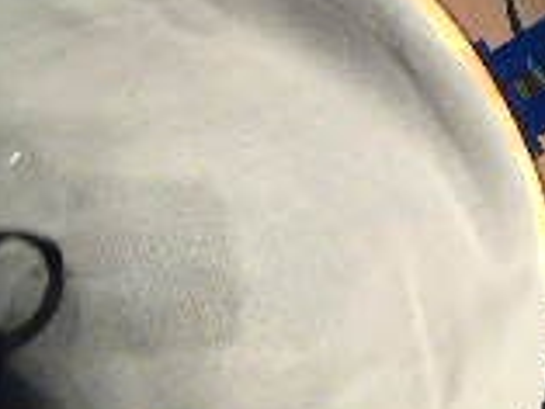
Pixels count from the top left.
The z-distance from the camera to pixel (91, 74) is 63 millimetres.
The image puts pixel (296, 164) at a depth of 80 millimetres.
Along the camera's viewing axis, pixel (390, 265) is 85 millimetres out.
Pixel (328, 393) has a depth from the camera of 65 millimetres.
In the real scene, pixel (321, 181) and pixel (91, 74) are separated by 75 millimetres, point to point.
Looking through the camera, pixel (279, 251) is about 70 millimetres away.
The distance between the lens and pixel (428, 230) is 97 millimetres.
